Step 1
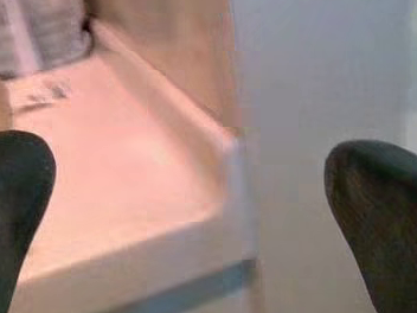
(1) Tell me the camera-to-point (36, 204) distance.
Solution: Approx. 8.9 cm.
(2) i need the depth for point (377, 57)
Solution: Approx. 23.4 cm.
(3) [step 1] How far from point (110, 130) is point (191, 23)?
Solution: Approx. 12.7 cm.
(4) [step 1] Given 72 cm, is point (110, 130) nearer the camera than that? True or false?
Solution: True.
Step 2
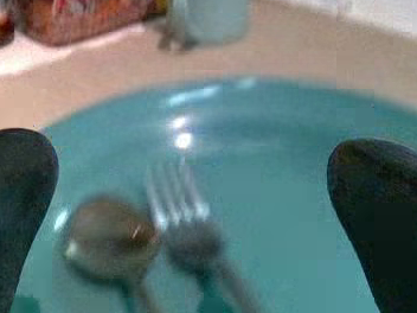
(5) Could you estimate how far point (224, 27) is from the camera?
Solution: Approx. 42.3 cm.
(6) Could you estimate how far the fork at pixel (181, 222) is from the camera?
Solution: Approx. 22.5 cm.
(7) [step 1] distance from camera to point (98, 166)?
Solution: Approx. 29.9 cm.
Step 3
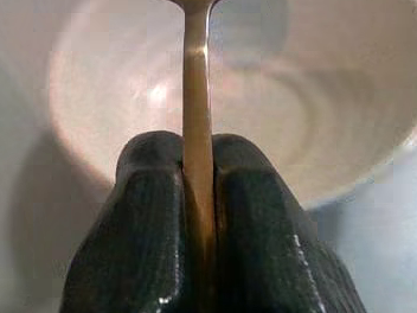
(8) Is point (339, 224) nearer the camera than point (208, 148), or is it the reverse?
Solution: Point (208, 148).
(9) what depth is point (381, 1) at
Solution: Approx. 20.9 cm.
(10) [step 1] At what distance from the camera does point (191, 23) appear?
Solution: Approx. 24.3 cm.
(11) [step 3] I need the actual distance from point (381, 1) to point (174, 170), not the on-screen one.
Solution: Approx. 16.6 cm.
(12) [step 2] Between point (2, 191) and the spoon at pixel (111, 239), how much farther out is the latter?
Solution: Approx. 13.7 cm.
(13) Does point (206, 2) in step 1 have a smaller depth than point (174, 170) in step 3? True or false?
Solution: False.
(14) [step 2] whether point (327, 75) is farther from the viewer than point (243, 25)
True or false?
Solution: False.
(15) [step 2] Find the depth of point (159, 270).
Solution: Approx. 20.3 cm.
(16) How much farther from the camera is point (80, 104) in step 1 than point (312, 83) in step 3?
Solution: 16.7 cm.
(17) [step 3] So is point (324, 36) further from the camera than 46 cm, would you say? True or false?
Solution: False.
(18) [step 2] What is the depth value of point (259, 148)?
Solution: Approx. 26.2 cm.
